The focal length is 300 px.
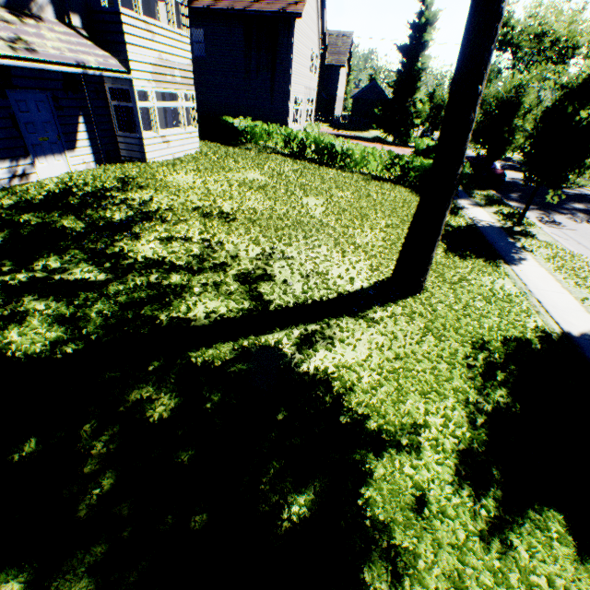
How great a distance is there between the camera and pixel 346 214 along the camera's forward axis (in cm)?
1112

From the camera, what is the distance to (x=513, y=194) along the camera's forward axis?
19797mm

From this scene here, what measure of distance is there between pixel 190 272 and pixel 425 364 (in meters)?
4.82

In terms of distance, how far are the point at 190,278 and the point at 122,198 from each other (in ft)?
15.3

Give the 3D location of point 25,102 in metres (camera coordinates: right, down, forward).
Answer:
(-7.48, -5.33, 8.19)

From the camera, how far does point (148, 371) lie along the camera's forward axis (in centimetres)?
389

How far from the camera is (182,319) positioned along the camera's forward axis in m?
4.82

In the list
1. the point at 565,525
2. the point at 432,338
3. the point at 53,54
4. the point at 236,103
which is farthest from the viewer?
the point at 236,103

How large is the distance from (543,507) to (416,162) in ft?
58.4

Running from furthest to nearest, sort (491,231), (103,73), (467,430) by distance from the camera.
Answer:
1. (491,231)
2. (103,73)
3. (467,430)

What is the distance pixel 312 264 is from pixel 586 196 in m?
25.4

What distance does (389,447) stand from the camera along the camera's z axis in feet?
12.5

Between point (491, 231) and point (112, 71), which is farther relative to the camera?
point (491, 231)

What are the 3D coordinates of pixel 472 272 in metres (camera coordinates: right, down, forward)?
(5.41, -0.69, 9.00)

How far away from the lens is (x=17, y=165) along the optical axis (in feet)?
27.1

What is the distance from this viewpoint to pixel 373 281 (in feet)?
24.1

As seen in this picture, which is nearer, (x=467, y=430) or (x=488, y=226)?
(x=467, y=430)

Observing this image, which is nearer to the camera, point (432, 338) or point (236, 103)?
point (432, 338)

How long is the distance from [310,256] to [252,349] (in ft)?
12.4

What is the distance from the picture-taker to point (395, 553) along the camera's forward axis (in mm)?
2855

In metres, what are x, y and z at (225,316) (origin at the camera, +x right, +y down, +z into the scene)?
(-1.21, 0.38, 5.12)

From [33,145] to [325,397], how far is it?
10.9 m

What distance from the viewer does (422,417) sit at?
14.3 feet
